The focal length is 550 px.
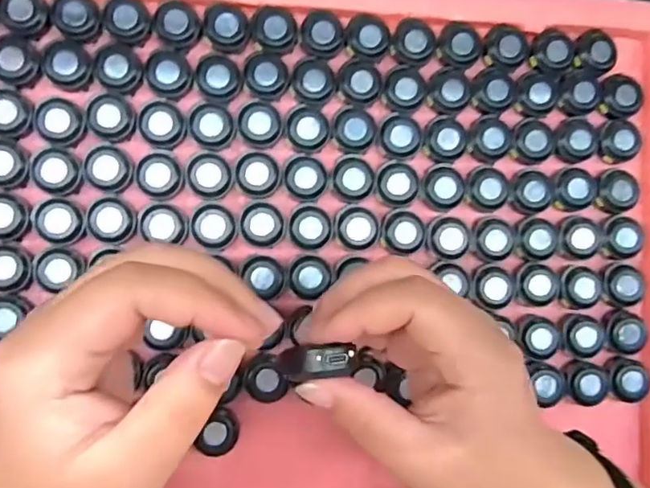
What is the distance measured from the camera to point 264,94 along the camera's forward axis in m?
0.35

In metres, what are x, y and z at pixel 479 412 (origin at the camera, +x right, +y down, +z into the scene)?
(0.056, 0.061, 0.199)

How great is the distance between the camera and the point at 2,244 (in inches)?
13.13

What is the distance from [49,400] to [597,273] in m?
0.35

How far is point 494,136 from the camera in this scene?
368 millimetres

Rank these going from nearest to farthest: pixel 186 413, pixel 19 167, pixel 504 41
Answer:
1. pixel 186 413
2. pixel 19 167
3. pixel 504 41

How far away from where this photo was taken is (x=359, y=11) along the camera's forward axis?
36.4 centimetres

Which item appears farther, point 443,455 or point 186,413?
point 443,455

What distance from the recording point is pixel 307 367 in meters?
0.20

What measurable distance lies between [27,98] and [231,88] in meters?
0.12

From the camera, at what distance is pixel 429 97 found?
1.221ft

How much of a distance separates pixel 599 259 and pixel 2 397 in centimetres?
36.3

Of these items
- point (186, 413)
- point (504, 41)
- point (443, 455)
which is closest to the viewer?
point (186, 413)

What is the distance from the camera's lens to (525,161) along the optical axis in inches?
14.81

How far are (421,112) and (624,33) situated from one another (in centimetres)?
16.1

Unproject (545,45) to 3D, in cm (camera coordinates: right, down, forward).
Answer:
(14.9, -13.4, 37.9)

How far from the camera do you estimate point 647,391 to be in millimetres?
372

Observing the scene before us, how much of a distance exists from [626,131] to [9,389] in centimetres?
39.5

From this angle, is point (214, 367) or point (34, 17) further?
point (34, 17)

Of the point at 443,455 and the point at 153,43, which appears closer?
the point at 443,455

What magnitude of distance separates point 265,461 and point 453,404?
192 millimetres

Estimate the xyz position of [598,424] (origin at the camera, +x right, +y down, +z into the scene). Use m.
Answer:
(0.195, 0.129, 0.395)

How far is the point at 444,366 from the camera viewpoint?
0.20 metres
